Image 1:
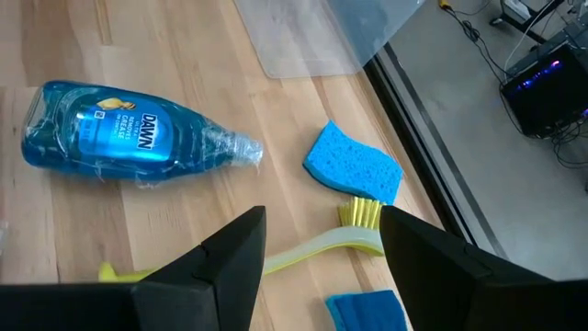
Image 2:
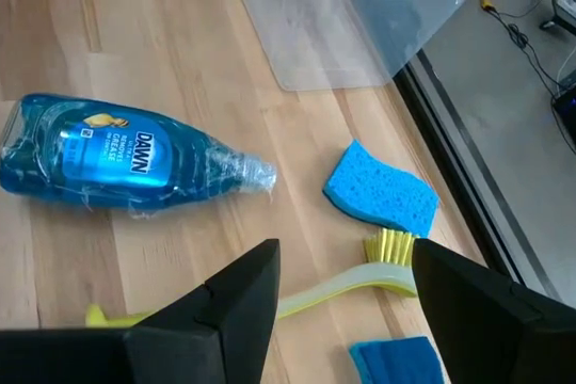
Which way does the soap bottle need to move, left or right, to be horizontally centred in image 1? right
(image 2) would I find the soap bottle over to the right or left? left
